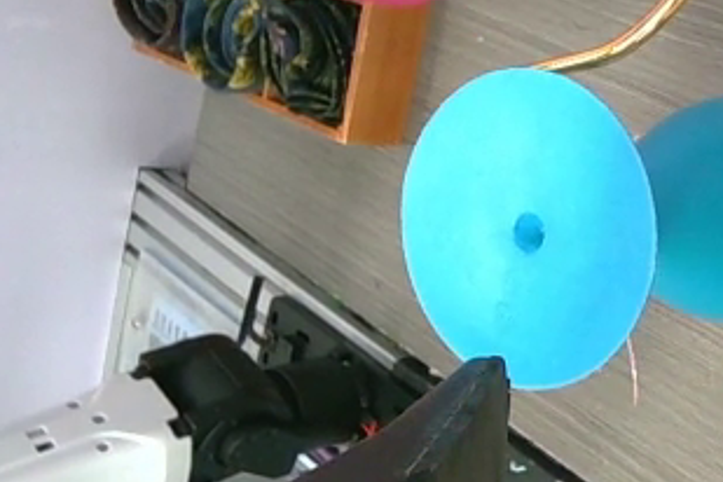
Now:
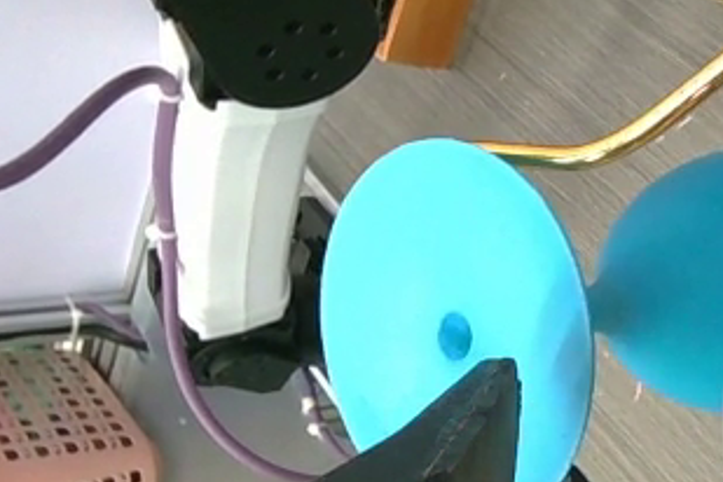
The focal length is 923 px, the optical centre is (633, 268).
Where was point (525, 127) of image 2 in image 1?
hidden
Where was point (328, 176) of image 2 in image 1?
[300, 271]
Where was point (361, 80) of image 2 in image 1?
[317, 175]
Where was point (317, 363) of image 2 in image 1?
[319, 444]
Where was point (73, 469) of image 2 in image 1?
out of view
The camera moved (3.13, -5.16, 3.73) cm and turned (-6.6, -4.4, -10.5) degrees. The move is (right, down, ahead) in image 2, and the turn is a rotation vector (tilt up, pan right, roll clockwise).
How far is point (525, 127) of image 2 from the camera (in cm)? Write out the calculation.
In image 1: hidden, so can't triangulate
Estimated depth ≈ 53.7 cm
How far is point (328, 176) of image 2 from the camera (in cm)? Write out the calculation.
In image 1: (300, 271)
Lens distortion: small
Without the rotation = (300, 271) rotated by (6.6, 4.4, 10.5) degrees = (390, 112)
Shift in y = 112 − 176 = -64 px
Pixels from centre = 112 − 268 = -156 px
Depth = (focal length × move down − pixels from centre × move ahead) ÷ shift = (923 × (-5.16) − (-156) × 3.73) ÷ (-64) = (-4762.68 − (-581.88)) ÷ (-64) = -4180.8 ÷ (-64) = 65.3 cm
